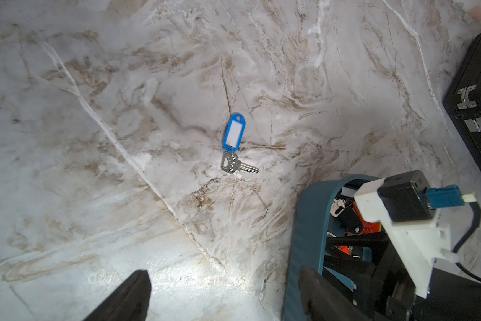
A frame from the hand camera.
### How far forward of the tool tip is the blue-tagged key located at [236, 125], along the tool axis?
Roughly 17.0 centimeters

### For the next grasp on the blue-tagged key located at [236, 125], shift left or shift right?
Right

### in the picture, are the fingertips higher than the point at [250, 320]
Yes

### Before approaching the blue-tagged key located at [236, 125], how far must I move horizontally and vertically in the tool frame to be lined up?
Right 1.4 centimeters; up 3.2 centimeters

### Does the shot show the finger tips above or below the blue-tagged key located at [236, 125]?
Below

